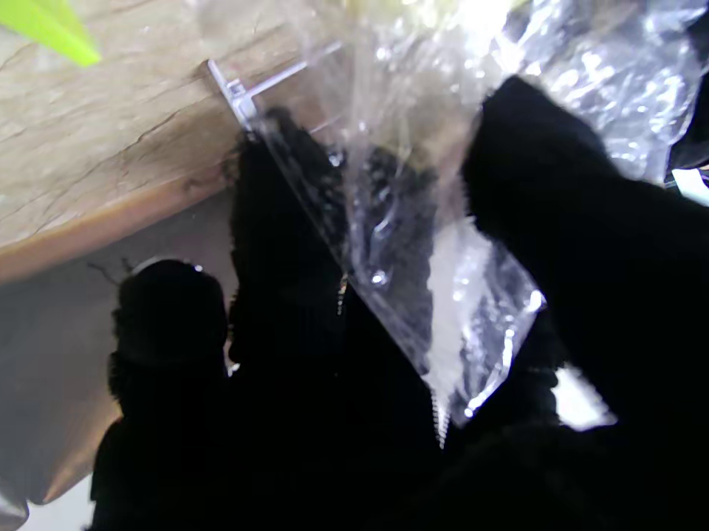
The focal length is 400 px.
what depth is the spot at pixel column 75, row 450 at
0.356 m
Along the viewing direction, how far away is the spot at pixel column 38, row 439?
0.348 m
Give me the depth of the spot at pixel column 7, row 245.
0.375 m
